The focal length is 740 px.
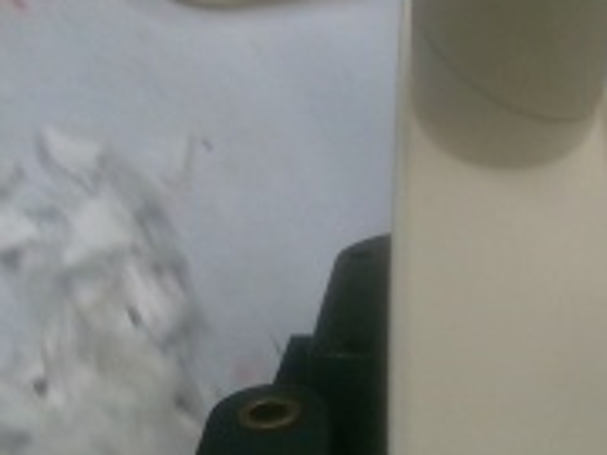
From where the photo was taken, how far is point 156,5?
0.33m

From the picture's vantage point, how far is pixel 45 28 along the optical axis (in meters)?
0.31

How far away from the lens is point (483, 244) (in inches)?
3.34

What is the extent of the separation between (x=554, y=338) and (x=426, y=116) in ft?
0.11

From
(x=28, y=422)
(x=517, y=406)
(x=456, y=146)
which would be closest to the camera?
(x=517, y=406)

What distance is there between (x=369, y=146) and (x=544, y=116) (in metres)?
0.20

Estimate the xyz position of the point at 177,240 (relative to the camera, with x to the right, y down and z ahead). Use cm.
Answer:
(-4.0, 0.5, 25.3)

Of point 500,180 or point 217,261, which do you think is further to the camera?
point 217,261

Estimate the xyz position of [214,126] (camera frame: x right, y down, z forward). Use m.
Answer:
(-0.032, -0.038, 0.288)

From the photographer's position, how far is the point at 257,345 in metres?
0.23

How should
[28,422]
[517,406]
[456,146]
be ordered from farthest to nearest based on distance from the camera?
[28,422] → [456,146] → [517,406]

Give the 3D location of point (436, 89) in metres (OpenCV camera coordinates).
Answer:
(0.017, -0.018, 0.095)

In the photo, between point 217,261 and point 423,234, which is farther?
point 217,261

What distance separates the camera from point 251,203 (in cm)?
26.7

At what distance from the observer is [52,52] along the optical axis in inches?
11.88

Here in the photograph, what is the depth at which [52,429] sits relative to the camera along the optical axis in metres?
0.21

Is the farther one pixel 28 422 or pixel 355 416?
pixel 28 422

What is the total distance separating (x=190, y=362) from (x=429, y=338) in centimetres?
15.7

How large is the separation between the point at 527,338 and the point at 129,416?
0.16 metres

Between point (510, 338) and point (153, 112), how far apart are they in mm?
231

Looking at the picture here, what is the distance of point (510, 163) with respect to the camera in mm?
91

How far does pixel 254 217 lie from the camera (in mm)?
263
